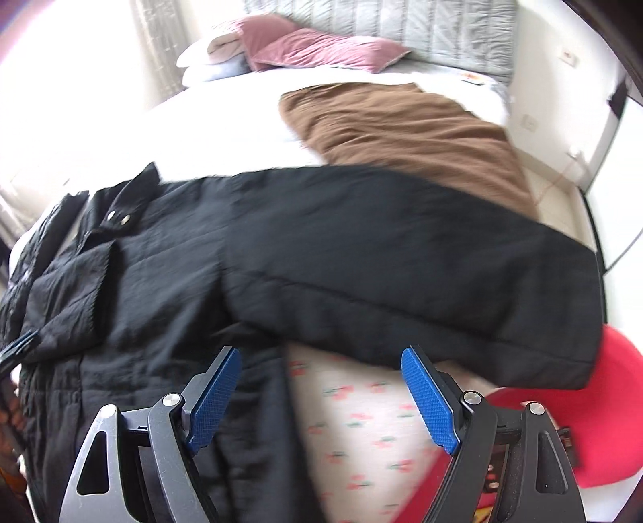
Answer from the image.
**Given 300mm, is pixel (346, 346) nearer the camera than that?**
yes

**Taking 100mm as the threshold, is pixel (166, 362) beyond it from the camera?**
yes

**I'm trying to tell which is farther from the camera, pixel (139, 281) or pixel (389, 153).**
Farther: pixel (389, 153)

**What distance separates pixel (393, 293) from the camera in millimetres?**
The depth is 183mm.

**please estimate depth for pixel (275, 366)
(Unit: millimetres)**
Depth: 183mm.

